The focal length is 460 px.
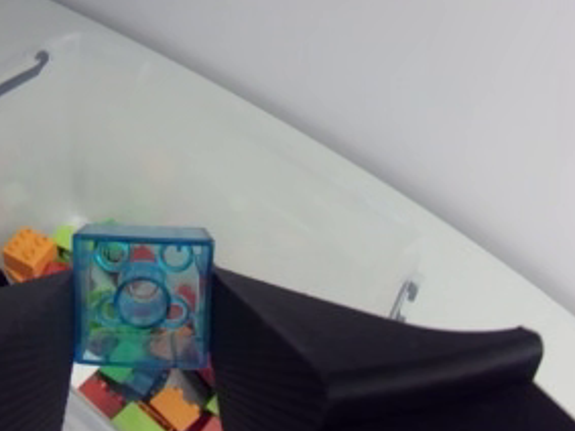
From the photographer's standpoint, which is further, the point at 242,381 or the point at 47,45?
the point at 47,45

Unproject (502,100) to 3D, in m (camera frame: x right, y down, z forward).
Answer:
(0.233, -0.107, 0.439)

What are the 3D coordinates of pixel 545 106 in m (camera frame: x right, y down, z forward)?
(0.277, -0.097, 0.419)

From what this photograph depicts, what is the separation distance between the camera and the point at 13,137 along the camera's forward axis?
0.277 m

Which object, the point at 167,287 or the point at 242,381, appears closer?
the point at 242,381

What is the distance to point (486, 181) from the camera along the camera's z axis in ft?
1.659

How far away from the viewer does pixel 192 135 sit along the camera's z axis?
28.6cm

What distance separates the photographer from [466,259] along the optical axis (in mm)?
518

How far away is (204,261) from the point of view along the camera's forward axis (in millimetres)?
100

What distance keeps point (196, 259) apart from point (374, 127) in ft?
1.520

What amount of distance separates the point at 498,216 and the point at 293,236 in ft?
1.139

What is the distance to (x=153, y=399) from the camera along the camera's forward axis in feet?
0.950

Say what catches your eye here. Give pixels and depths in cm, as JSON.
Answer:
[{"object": "blue brick", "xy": [141, 289], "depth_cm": 9.7}]

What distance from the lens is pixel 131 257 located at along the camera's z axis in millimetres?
96

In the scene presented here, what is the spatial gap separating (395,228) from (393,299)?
3.9cm

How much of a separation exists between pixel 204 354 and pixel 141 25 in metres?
0.591

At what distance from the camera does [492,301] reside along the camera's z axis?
1.612ft

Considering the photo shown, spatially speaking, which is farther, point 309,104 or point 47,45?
point 309,104
